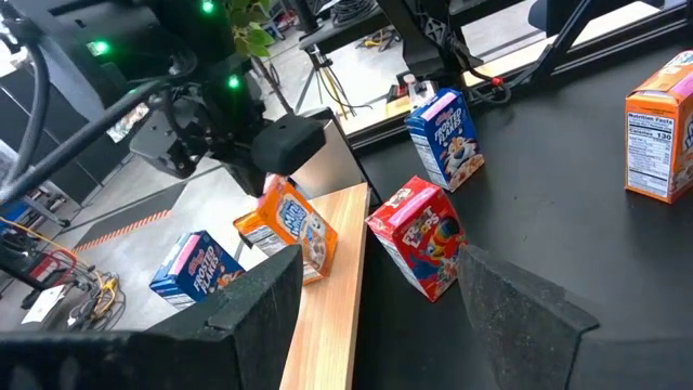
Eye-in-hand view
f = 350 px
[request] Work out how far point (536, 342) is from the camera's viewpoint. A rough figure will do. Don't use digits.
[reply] sixty-nine millimetres
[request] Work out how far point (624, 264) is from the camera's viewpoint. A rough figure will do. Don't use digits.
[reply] three hundred twenty-six millimetres
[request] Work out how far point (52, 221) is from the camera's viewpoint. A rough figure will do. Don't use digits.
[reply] four thousand two hundred ninety millimetres
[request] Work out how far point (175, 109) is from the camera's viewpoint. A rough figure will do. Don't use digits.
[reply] two hundred seventy-eight millimetres
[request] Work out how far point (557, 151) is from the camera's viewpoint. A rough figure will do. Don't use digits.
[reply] four hundred sixty-five millimetres
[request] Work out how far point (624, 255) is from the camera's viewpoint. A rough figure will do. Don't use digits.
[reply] three hundred thirty-three millimetres
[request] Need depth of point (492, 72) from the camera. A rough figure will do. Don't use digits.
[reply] six hundred eighty millimetres
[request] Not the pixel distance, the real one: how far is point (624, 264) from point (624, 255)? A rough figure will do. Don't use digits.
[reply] eleven millimetres
